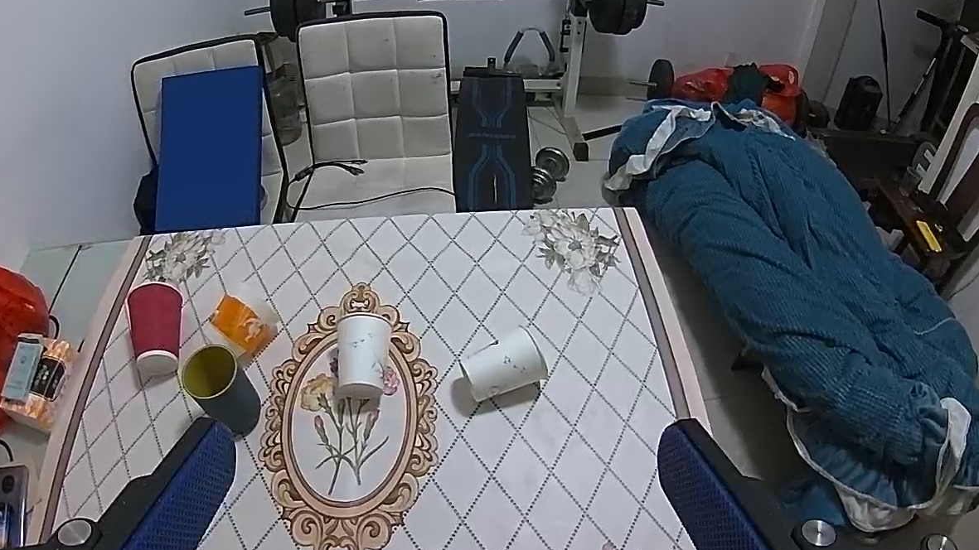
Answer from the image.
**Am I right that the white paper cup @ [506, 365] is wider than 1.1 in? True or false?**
True.

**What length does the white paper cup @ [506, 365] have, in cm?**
8.9 cm.

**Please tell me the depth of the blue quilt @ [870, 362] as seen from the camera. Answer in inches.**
34.4 in.

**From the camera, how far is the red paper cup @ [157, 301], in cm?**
62.0 cm.

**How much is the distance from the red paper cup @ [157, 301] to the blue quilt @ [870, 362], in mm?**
1421 mm.

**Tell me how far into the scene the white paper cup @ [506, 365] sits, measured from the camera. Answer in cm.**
56.7 cm.

